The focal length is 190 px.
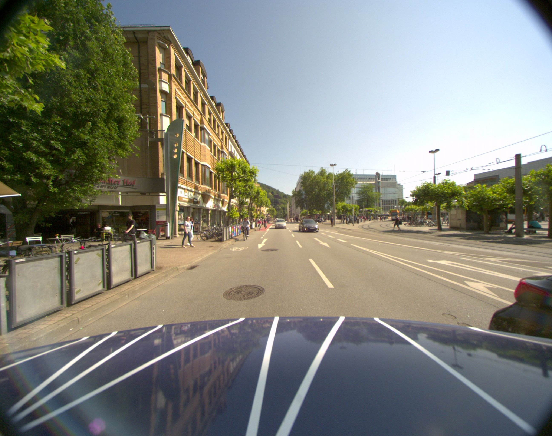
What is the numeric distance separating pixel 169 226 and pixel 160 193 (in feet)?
8.18

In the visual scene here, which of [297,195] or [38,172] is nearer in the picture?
[38,172]

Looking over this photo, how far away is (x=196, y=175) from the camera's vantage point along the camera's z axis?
20.2 metres

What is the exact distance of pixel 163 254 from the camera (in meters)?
8.90

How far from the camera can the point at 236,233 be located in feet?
55.9

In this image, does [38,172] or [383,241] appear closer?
[38,172]

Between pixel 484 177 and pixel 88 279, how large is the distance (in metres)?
91.6

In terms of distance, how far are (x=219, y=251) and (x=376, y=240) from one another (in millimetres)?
10249

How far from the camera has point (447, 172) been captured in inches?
570

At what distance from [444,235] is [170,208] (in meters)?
23.0

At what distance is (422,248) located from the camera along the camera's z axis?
10.0 meters

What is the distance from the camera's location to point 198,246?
1156 centimetres

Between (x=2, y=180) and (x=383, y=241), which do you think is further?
(x=383, y=241)

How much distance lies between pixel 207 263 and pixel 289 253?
3512 mm

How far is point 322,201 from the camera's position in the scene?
63.4 meters

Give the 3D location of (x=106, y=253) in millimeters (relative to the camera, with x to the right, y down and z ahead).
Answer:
(-3688, 717, 4193)

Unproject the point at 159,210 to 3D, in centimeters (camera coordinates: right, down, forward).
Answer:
(-868, -72, 1429)

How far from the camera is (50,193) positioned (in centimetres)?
828

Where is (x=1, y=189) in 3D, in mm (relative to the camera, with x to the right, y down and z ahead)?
(-8803, -974, 6193)

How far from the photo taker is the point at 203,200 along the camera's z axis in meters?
21.0

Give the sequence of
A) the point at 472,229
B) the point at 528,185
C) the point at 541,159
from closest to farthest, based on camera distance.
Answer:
the point at 528,185
the point at 472,229
the point at 541,159

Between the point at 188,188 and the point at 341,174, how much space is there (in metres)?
53.9

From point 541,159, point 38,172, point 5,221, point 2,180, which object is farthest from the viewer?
point 541,159
